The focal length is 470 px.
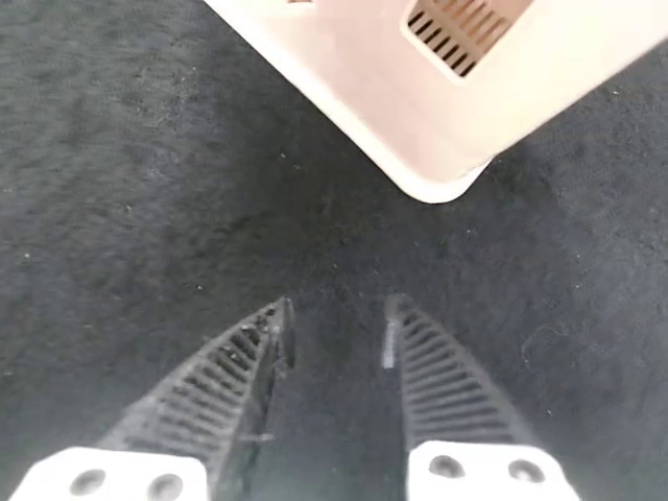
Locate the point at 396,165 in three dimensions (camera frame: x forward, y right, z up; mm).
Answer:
(177, 25, 29)

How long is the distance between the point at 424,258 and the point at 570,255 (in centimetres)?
6.0

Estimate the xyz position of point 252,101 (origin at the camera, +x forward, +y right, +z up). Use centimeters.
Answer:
(17.2, -2.7, 5.1)

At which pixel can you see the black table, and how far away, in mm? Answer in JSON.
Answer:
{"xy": [126, 188], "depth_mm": 155}

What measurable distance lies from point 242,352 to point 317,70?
0.111 m

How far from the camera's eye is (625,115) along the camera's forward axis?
0.208 metres

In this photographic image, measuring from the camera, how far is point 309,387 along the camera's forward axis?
0.151 meters

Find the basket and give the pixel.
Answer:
(449,116)

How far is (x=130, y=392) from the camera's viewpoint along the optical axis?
14.0 cm

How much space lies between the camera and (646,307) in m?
0.186

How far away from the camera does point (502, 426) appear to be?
87 millimetres

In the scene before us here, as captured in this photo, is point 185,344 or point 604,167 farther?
point 604,167

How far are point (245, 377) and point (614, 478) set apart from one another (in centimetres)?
14.5

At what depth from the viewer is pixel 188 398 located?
0.303ft

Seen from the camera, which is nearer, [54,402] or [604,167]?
[54,402]

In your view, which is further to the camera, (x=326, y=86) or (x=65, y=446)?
(x=326, y=86)

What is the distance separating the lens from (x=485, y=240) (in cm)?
17.8

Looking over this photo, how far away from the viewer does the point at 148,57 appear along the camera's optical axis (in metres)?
0.167
